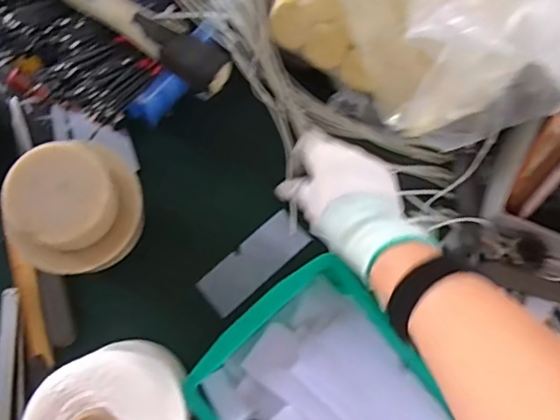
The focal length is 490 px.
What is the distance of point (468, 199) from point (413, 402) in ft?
0.691

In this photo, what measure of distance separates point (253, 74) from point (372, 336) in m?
0.291

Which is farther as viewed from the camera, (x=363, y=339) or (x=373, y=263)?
(x=363, y=339)

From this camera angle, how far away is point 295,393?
43.0 cm

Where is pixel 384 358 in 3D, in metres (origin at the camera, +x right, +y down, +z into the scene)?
(0.088, 0.127, 0.447)

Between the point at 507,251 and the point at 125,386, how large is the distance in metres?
0.386

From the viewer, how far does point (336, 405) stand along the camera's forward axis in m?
0.435

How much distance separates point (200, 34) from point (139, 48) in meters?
0.071

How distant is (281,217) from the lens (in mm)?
522

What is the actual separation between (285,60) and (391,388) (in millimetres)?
331

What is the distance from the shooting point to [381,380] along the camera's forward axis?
443 mm

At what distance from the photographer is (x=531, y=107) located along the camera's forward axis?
48.4 cm

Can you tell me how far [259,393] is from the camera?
430mm

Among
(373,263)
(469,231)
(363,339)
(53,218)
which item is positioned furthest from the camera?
(469,231)

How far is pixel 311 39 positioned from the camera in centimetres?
49.8

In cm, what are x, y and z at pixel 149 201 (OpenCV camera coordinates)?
(-14.2, -1.0, 51.2)

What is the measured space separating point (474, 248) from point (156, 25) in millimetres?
377

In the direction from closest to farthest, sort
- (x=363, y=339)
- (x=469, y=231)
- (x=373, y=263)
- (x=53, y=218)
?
(x=53, y=218) → (x=373, y=263) → (x=363, y=339) → (x=469, y=231)

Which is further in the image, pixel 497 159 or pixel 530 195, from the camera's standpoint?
pixel 497 159

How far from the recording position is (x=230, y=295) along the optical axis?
49.4 cm

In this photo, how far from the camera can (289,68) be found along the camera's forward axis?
0.521 meters

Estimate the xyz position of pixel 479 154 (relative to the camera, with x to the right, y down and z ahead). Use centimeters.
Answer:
(20.0, -5.8, 51.8)

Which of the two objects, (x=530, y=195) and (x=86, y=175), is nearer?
(x=86, y=175)
